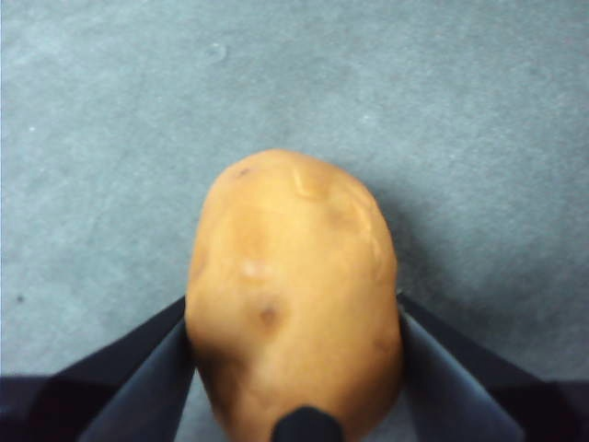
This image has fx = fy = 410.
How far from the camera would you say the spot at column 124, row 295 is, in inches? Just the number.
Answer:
6.7
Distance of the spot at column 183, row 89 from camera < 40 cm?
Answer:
yes
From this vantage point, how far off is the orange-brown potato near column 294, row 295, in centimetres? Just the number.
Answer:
8.5
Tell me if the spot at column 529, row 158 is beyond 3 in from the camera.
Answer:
yes
